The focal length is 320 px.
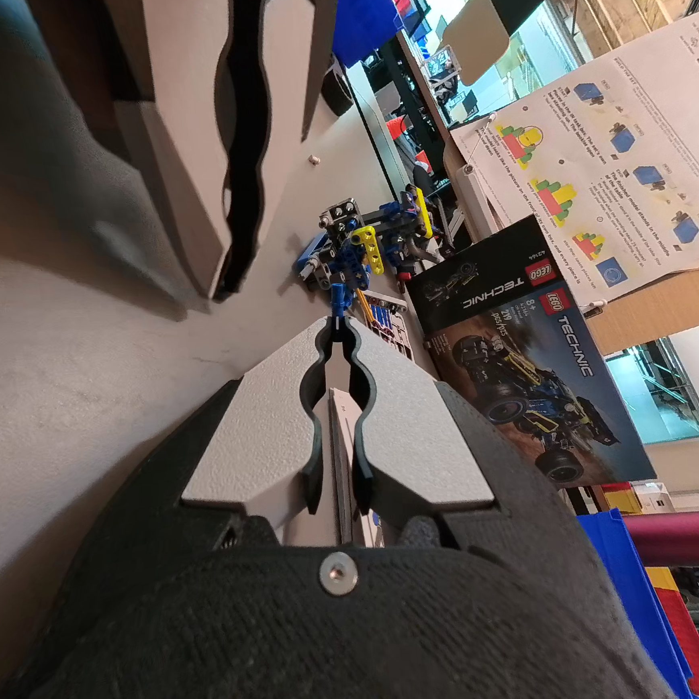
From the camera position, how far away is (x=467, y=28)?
1.593 meters

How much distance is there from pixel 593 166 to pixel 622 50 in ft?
0.537

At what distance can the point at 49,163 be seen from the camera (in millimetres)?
108

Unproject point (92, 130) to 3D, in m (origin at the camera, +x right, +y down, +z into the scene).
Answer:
(-0.085, -0.073, 0.104)

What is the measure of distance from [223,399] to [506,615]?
2.86 inches

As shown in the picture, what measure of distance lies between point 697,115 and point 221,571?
0.660 m

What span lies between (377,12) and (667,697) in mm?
690

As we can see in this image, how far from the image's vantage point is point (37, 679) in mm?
41

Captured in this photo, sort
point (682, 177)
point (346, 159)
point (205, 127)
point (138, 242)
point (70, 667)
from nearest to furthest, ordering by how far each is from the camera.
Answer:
point (70, 667), point (205, 127), point (138, 242), point (346, 159), point (682, 177)

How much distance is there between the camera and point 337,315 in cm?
13.0

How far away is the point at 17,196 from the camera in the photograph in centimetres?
9.7

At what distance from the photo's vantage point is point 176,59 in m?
0.079

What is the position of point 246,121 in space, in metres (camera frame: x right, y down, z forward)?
(-0.037, -0.080, 0.111)

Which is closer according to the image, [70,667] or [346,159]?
[70,667]

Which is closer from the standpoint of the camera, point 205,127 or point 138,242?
point 205,127

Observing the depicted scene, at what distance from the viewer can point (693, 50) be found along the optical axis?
42.6 cm

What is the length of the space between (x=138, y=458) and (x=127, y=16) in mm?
113

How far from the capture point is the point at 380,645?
0.043 metres

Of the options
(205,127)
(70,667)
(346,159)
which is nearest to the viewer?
(70,667)

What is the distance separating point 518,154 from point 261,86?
432 millimetres

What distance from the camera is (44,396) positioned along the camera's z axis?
8.6cm

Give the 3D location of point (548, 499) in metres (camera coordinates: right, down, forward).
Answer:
(0.039, 0.030, 0.066)

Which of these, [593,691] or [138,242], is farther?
[138,242]
